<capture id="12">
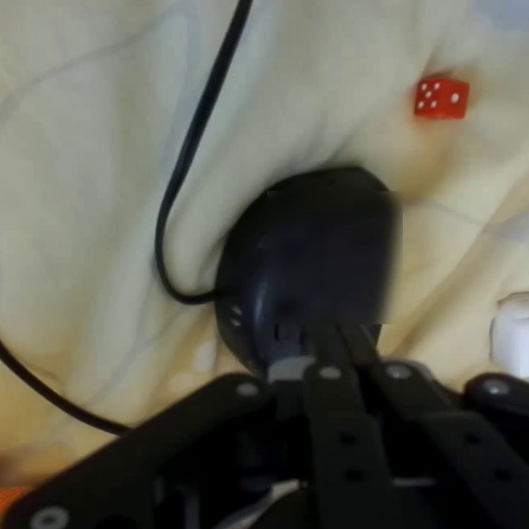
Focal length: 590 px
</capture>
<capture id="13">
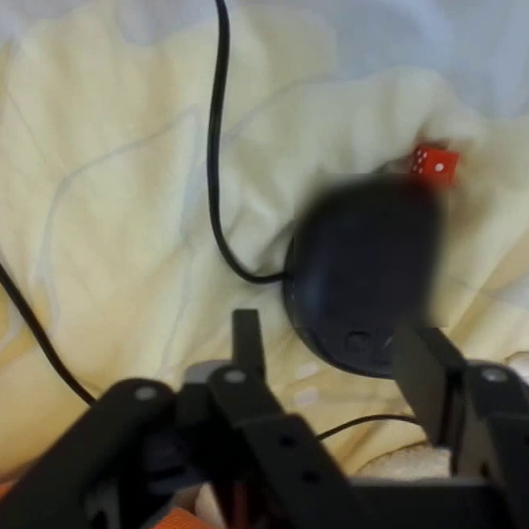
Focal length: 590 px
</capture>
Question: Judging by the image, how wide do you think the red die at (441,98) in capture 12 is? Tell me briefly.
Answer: Just about 0.9 inches.

